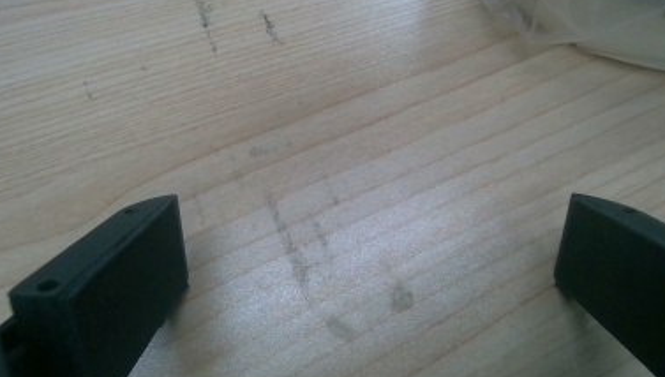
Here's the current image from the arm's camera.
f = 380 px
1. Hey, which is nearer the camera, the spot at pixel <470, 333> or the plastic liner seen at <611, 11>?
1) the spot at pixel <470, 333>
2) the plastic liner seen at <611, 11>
1
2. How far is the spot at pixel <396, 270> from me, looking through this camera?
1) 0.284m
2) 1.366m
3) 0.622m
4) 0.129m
4
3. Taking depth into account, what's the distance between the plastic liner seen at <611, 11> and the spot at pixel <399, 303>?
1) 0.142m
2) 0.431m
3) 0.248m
1
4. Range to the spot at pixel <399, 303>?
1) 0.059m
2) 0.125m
2
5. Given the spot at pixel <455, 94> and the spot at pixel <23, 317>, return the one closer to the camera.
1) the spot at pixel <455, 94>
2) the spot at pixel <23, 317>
2
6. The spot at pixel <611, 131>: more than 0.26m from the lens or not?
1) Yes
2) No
2
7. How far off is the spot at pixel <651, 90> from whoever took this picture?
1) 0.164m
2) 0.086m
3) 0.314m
1
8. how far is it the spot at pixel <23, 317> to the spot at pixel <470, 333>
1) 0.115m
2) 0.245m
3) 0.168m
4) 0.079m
1
